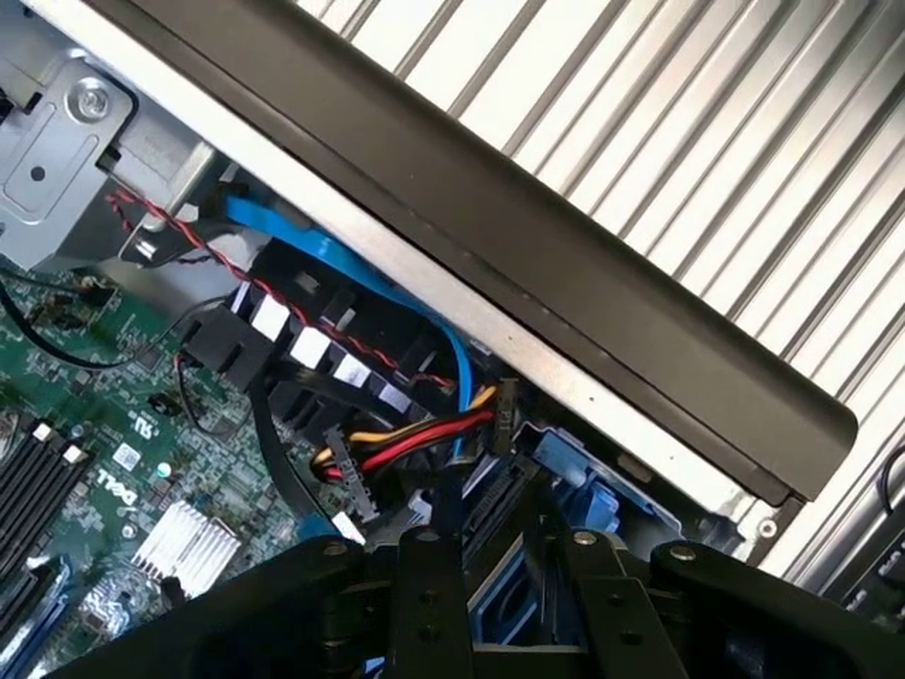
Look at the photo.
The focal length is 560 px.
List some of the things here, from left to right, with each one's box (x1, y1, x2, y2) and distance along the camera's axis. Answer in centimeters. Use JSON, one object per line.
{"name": "green motherboard", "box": [0, 283, 296, 676], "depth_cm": 31.7}
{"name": "silver heatsink", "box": [132, 501, 240, 598], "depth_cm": 30.9}
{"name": "blue flat cable", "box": [226, 197, 474, 412], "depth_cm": 16.6}
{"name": "black power connector", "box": [491, 378, 519, 457], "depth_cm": 16.1}

